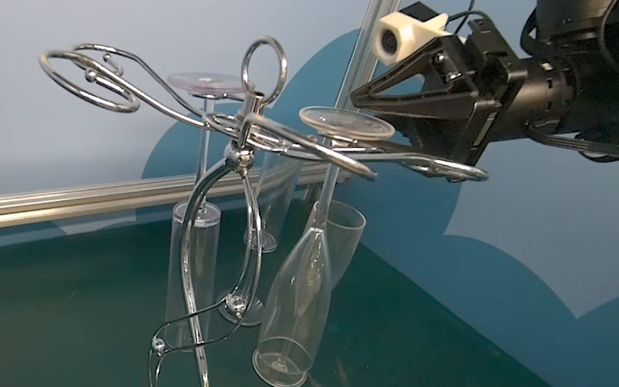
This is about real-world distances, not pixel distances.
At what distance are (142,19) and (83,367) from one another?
418 millimetres

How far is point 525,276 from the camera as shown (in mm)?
791

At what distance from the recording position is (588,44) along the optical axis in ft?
1.30

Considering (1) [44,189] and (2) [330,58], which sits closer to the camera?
(1) [44,189]

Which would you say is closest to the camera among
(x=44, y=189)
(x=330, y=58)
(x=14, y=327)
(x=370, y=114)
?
(x=370, y=114)

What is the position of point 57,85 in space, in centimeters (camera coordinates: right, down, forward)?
(-32.2, -13.0, 56.4)

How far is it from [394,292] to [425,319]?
0.06 meters

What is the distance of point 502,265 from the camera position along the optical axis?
80.9 cm

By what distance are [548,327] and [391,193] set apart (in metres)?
0.30

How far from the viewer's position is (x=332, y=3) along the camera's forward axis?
84.5 centimetres

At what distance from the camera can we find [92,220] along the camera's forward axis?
66.6 centimetres

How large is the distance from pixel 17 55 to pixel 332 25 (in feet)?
1.72

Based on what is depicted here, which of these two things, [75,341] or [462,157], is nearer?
[462,157]

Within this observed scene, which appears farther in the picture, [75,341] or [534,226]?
[534,226]

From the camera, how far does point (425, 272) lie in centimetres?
89.2

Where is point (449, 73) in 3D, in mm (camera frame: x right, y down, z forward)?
(89, -73, 372)

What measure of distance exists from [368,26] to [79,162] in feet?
1.81

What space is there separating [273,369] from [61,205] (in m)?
0.35

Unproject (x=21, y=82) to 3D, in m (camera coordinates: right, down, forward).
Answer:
(-0.351, -0.129, 0.528)

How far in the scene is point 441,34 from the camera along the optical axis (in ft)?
1.29

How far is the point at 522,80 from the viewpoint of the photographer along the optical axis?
36.4 cm

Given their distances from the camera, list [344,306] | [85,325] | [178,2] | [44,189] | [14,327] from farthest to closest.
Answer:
[344,306]
[178,2]
[44,189]
[85,325]
[14,327]

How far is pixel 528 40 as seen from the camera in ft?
1.38
